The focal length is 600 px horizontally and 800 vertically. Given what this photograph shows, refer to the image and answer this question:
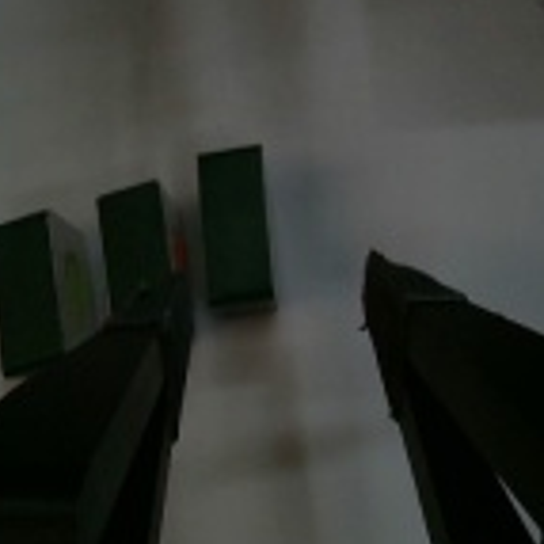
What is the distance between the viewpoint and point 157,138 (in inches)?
8.81

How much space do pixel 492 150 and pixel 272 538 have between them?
0.13m

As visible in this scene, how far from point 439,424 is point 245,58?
0.465ft

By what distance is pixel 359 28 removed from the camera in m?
0.23

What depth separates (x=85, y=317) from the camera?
20.6cm

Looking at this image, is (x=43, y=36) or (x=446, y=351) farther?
(x=43, y=36)

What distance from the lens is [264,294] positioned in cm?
18.5

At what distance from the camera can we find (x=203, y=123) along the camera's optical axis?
22.4 cm

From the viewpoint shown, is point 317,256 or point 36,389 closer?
point 36,389

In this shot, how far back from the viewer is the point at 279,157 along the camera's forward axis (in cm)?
22.2

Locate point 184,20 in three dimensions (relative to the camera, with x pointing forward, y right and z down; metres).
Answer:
(0.228, -0.034, -0.074)

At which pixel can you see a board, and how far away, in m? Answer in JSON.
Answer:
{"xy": [336, 43], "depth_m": 0.226}

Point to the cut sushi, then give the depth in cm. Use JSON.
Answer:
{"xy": [135, 233], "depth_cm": 19.1}

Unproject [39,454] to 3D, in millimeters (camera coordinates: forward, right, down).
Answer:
(77, -30, 18)

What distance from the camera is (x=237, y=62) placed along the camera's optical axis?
0.23 m

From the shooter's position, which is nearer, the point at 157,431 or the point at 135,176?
the point at 157,431

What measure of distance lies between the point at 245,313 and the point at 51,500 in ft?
0.48

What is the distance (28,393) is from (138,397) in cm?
1.7

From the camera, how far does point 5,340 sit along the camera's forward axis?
188 millimetres
